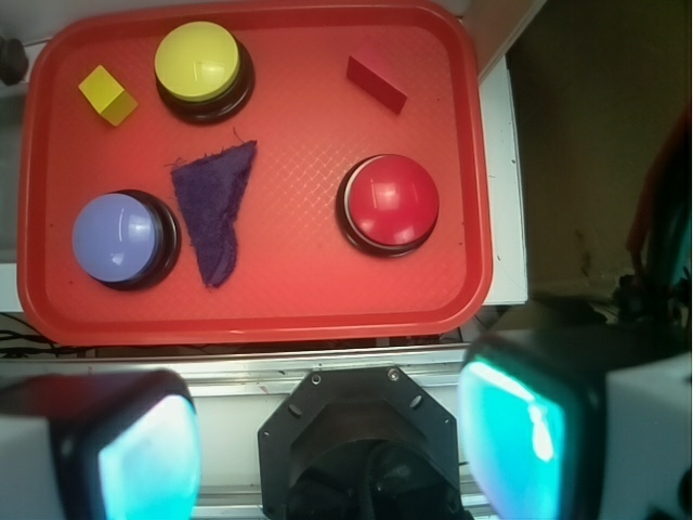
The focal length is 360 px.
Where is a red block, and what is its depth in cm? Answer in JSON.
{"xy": [377, 83], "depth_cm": 30.2}
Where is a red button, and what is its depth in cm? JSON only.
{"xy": [391, 203], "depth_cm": 28.2}
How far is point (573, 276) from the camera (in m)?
0.307
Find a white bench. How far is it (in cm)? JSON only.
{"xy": [502, 163], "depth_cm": 32.8}
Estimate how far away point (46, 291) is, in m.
0.308
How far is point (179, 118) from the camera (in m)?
0.318
